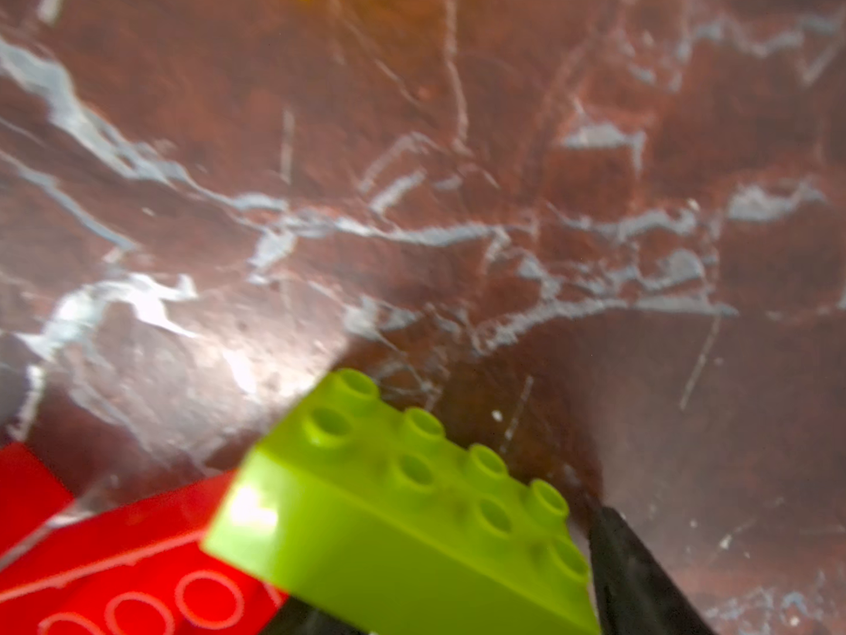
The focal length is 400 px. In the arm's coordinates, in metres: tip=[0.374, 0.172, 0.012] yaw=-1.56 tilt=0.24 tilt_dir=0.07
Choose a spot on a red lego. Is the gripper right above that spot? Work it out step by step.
Red lego: at (117, 583)
Where the gripper would land: (483, 513)
Gap right in the image: about -0.073 m
Gap up in the image: about 0.000 m
Image right, in the arm's axes = (cos(yaw), sin(yaw)) = (cos(-1.56), sin(-1.56)) = (0.011, -1.000)
Image up, in the arm's axes = (-sin(yaw), cos(yaw)) = (1.000, 0.011)
Move = gap right * image right + gap up * image up = -0.073 * (0.011, -1.000) + 0.000 * (1.000, 0.011) = (-0.001, 0.073) m
Goal = tip + move = (0.374, 0.172) + (-0.001, 0.073) = (0.373, 0.245) m
Length of the move = sqrt((-0.001)^2 + 0.073^2) = 0.073 m
Lined up (within 0.02 m)? 0.073 >= 0.02, so no
